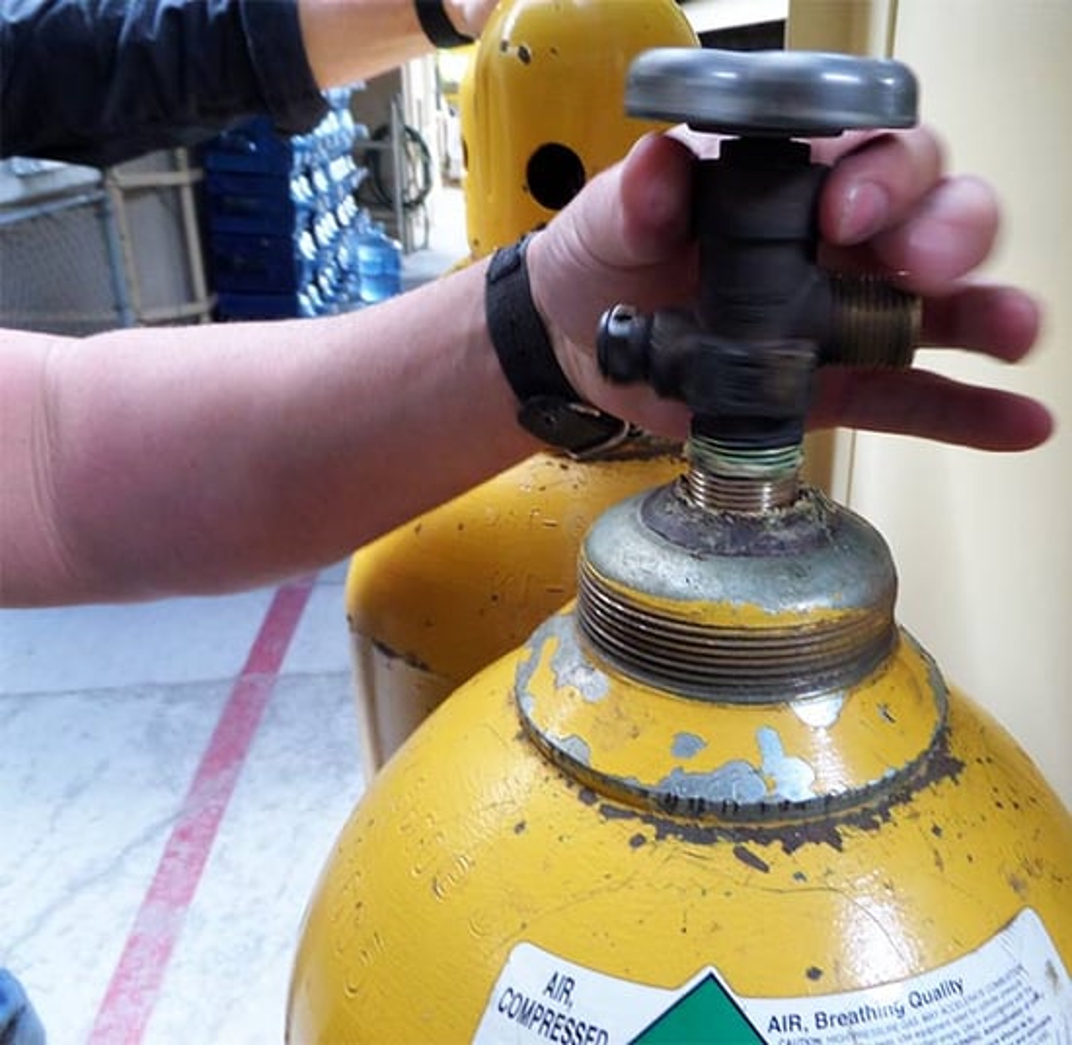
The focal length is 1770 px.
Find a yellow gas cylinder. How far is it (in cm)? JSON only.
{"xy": [474, 581], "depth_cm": 100.8}
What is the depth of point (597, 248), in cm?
80.2
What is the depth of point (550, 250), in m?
0.838
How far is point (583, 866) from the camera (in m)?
0.693
